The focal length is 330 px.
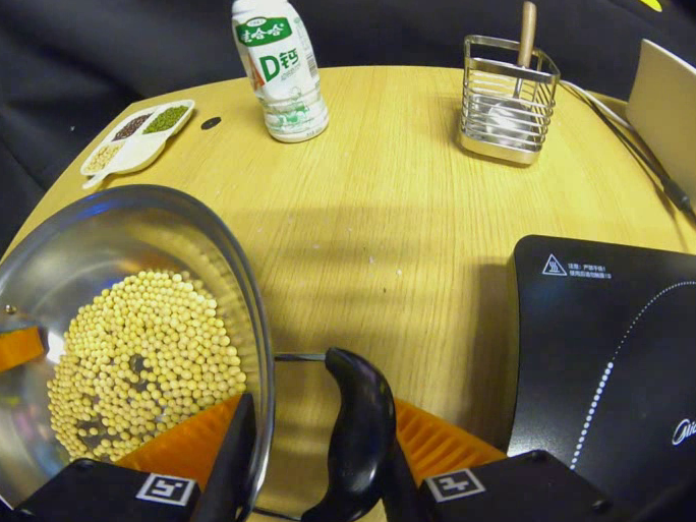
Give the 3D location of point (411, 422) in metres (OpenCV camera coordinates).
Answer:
(0.027, 0.072, 0.113)

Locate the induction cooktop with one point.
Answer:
(630, 351)

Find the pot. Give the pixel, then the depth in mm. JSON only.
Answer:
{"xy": [120, 330], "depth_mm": 196}

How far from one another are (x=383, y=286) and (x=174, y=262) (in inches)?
5.55

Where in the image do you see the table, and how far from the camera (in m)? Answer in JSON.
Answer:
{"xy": [387, 217], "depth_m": 0.247}

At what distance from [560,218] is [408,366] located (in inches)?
7.07

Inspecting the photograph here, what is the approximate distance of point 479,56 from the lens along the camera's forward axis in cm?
45.5

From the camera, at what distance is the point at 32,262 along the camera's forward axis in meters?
0.170

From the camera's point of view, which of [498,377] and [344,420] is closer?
[344,420]

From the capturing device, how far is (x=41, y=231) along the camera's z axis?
16.8 cm

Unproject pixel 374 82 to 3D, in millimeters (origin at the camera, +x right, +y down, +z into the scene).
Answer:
(45, -277, 389)

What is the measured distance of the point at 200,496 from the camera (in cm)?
5.7

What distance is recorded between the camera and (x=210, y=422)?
0.103 meters

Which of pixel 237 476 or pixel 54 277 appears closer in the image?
pixel 237 476

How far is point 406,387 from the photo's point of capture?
0.565ft

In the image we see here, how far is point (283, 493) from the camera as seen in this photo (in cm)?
13.8

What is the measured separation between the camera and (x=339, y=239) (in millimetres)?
240

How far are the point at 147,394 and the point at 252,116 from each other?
1.247ft

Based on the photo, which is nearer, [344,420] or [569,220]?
[344,420]

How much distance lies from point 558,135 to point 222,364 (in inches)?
15.70
